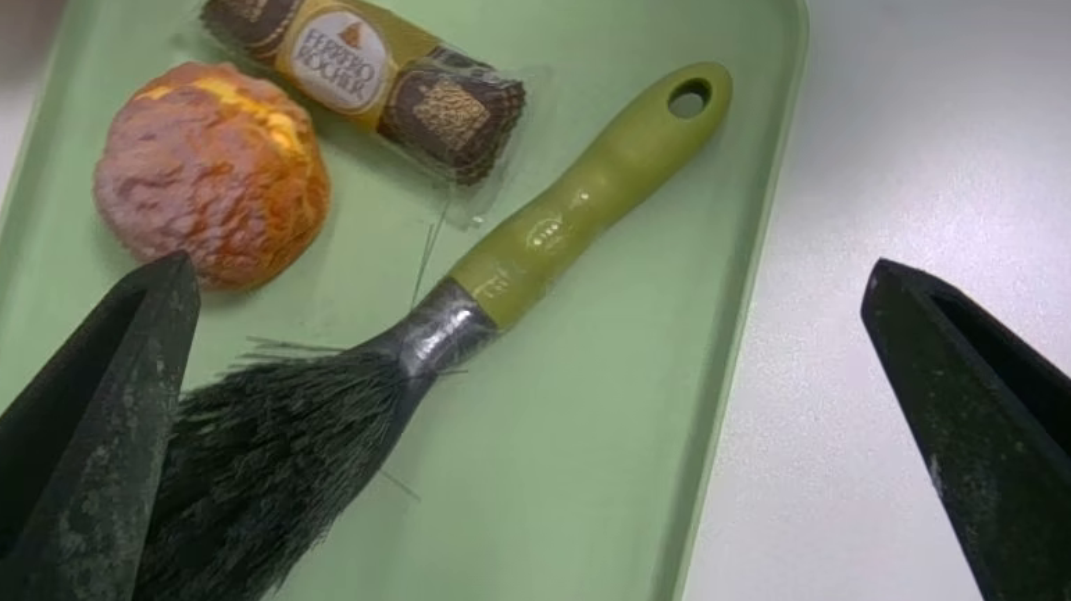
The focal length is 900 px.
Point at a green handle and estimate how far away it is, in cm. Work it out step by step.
Pixel: (507, 271)
Opposite edges: (477, 301), (724, 69)
Span in pixels = √((724 − 477)² + (301 − 69)²) = 339 px
Real span ≈ 11.4 cm
Depth = focal length × real span ÷ span in pixels = 900 × 11.4 ÷ 339 = 30.3 cm
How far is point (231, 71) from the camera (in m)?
0.30
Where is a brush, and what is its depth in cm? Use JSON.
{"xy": [285, 433], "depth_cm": 23.7}
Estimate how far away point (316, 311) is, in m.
0.32
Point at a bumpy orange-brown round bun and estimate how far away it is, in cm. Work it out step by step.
Pixel: (211, 188)
Opposite edges: (109, 130), (323, 219)
Span in pixels = √((323 − 109)² + (219 − 130)²) = 232 px
Real span ≈ 7.4 cm
Depth = focal length × real span ÷ span in pixels = 900 × 7.4 ÷ 232 = 28.7 cm
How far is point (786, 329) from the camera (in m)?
0.31
